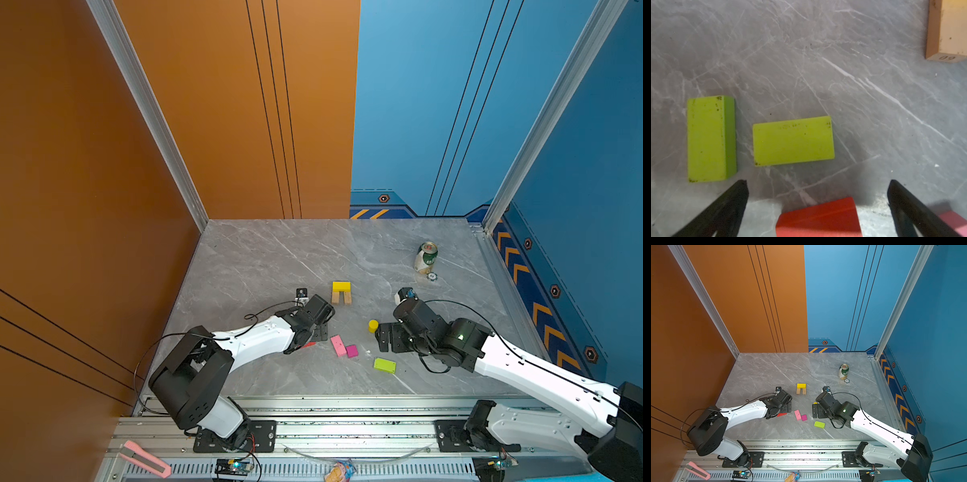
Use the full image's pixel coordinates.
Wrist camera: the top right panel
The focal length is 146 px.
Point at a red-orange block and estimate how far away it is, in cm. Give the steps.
Position in the image: (819, 218)
Opposite edges: (779, 217), (858, 217)
Apparent span = 858 - 779 = 79 px
Actual span: about 6.0 cm
Distance = focal length * actual span / apparent span = 146 * 6.0 / 79 = 11.1 cm
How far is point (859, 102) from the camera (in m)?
0.124
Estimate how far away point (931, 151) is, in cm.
11.9
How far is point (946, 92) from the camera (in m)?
0.121
